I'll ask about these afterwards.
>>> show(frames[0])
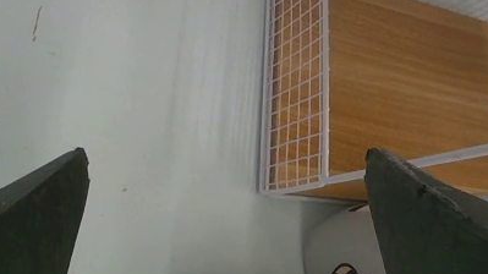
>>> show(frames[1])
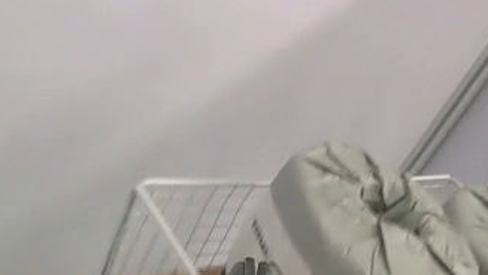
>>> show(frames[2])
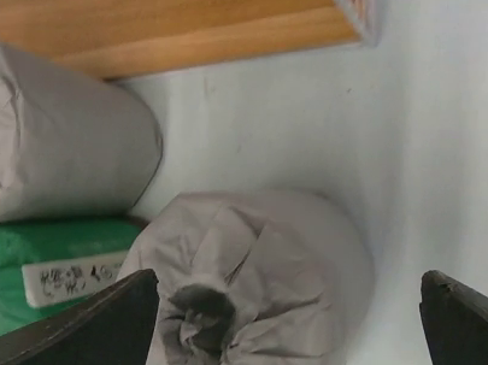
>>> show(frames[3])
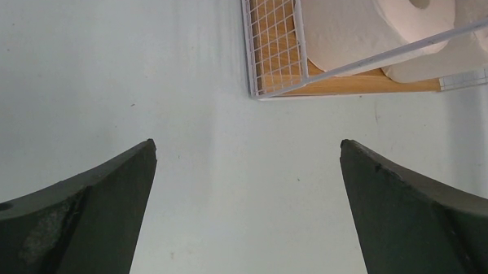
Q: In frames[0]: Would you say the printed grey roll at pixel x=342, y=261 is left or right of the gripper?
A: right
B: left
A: A
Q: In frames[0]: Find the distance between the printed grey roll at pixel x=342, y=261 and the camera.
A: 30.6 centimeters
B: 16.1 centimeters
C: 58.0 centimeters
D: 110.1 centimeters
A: A
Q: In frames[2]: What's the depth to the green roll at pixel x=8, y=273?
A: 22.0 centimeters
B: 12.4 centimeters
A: A
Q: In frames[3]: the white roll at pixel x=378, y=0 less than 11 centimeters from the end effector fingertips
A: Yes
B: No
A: B
